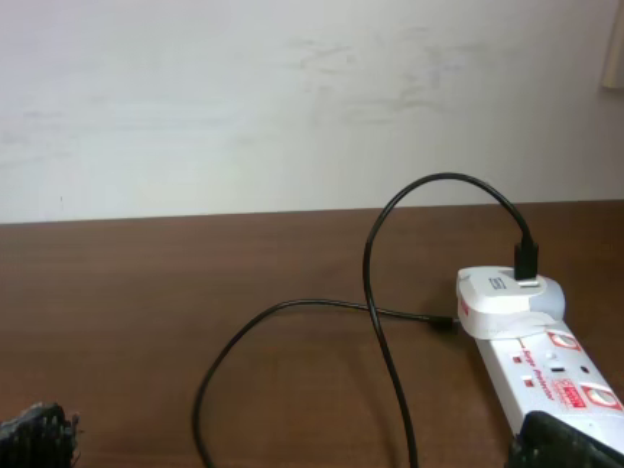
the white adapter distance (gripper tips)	266 millimetres
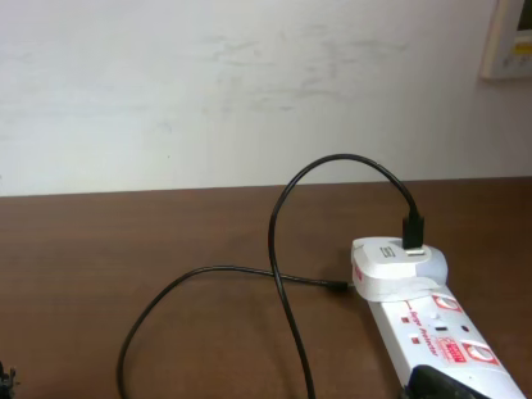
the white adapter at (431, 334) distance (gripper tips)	267 millimetres
